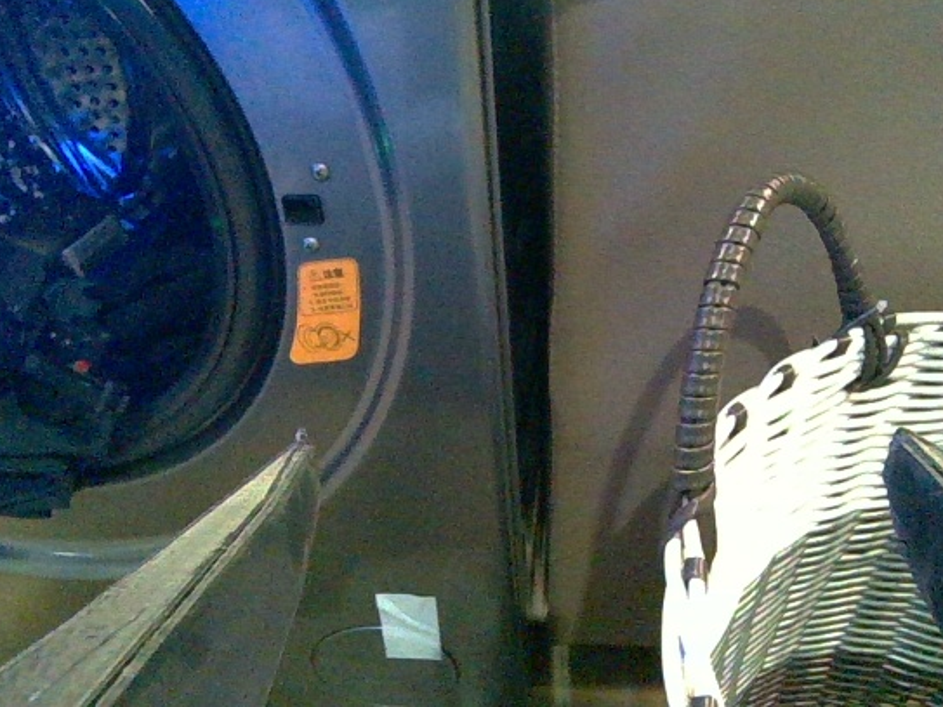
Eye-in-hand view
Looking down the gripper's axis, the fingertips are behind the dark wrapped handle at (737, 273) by eleven centimetres.
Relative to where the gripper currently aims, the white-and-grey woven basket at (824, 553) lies fifteen centimetres to the right and twenty-three centimetres down.
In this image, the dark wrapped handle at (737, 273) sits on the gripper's right.
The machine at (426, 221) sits twenty-three centimetres from the gripper's fingertips.
